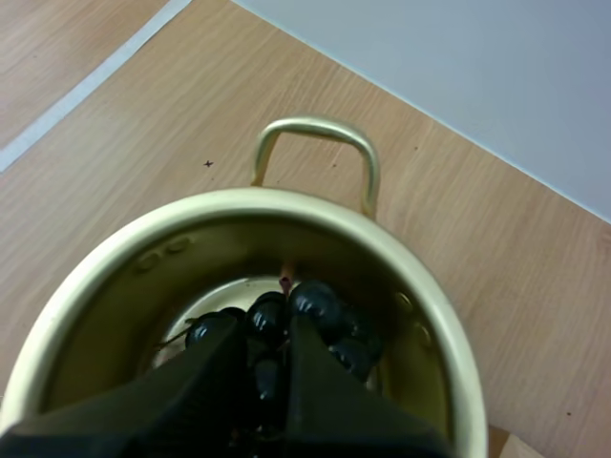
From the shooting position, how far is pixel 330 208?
0.484ft

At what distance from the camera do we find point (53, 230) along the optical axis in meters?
0.221

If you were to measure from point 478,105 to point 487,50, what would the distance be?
0.053 meters

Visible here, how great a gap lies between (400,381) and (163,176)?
0.182m

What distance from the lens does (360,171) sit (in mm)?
239

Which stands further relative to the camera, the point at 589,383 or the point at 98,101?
the point at 98,101

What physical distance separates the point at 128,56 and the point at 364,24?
0.175 meters

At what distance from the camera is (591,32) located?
0.282 m

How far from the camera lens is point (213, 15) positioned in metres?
0.278

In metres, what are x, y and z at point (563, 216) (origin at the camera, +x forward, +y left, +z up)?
(0.232, -0.160, 0.010)

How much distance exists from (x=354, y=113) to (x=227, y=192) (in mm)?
137

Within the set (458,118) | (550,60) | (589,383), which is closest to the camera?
(589,383)

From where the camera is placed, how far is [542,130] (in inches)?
9.90

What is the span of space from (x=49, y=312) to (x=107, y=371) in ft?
0.146

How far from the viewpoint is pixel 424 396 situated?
143 millimetres

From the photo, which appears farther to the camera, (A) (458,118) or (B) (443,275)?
(A) (458,118)

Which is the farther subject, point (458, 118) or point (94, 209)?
point (458, 118)

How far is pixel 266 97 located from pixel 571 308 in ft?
0.762

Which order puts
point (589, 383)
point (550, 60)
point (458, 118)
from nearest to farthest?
point (589, 383) < point (458, 118) < point (550, 60)

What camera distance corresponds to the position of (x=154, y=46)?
26.8cm

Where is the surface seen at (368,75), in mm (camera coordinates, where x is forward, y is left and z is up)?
(261, -41, 111)

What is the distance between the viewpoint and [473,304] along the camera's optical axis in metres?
0.213

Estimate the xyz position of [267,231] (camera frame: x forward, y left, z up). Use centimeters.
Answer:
(16.2, 1.8, 0.1)
